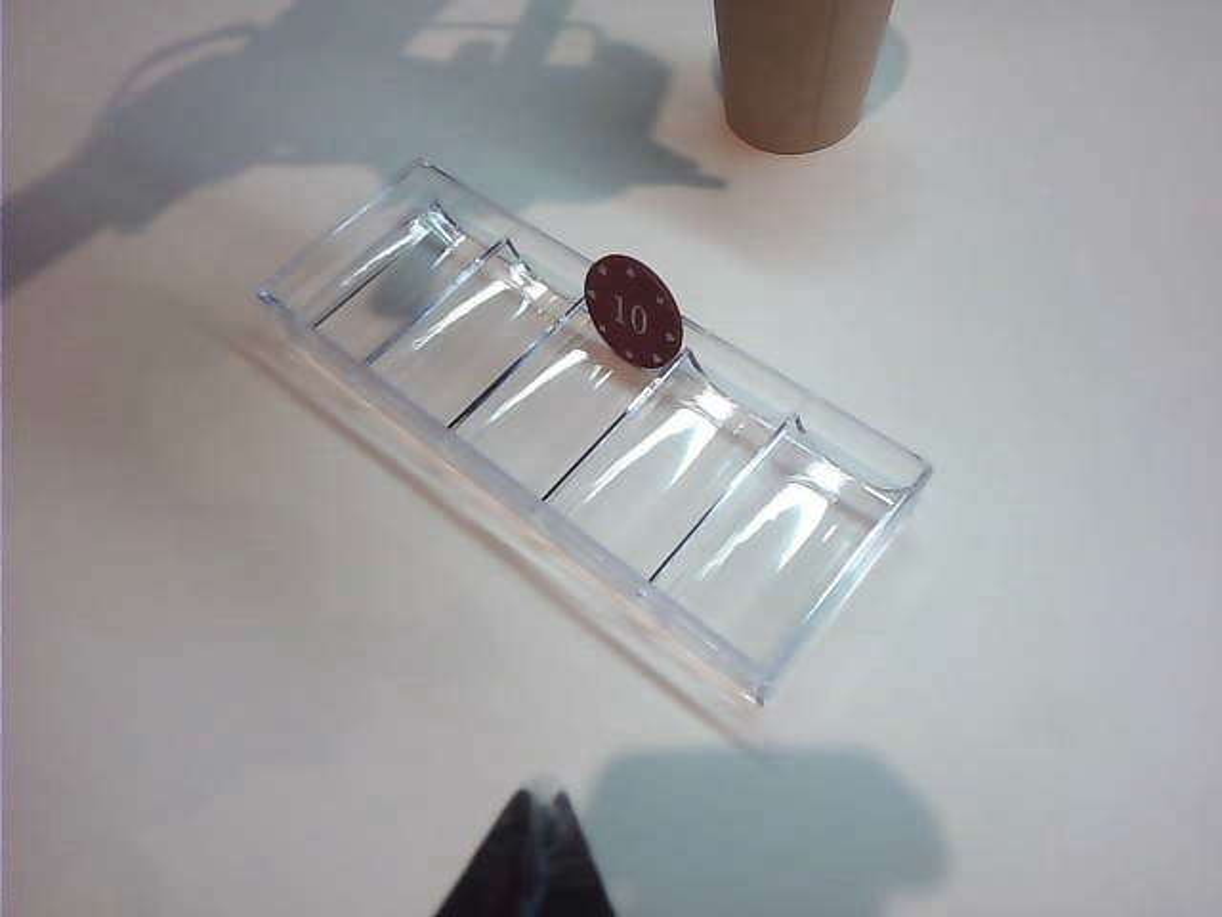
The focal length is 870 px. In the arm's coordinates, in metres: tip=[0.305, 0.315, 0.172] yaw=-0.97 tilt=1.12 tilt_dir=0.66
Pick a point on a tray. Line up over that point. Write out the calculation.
Tray: pixel (718, 497)
Going straight down, the gripper lands at: (642, 910)
Gap right in the image ≈ 0.021 m
Gap up in the image ≈ 0.109 m
Image right, in the arm's axes = (cos(yaw), sin(yaw)) = (cos(-0.97), sin(-0.97)) = (0.565, -0.825)
Image up, in the arm's axes = (-sin(yaw), cos(yaw)) = (0.825, 0.565)
Move = gap right · image right + gap up · image up = 0.021 · (0.565, -0.825) + 0.109 · (0.825, 0.565) = (0.102, 0.044) m
New position = tip + move = (0.305, 0.315) + (0.102, 0.044) = (0.407, 0.359) m
Distance to move = √(0.102² + 0.044²) = 0.111 m
Already lined up (within 0.02 m)? 0.111 ≥ 0.02, so no
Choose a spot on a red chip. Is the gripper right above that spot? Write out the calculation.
Red chip: pixel (631, 304)
Going straight down, the gripper lands at: (642, 910)
Gap right in the image ≈ -0.003 m
Gap up in the image ≈ 0.161 m
Image right, in the arm's axes = (cos(yaw), sin(yaw)) = (cos(-0.97), sin(-0.97)) = (0.565, -0.825)
Image up, in the arm's axes = (-sin(yaw), cos(yaw)) = (0.825, 0.565)
Move = gap right · image right + gap up · image up = -0.003 · (0.565, -0.825) + 0.161 · (0.825, 0.565) = (0.131, 0.093) m
New position = tip + move = (0.305, 0.315) + (0.131, 0.093) = (0.436, 0.408) m
Distance to move = √(0.131² + 0.093²) = 0.161 m
Lined up (within 0.02 m)? 0.161 ≥ 0.02, so no
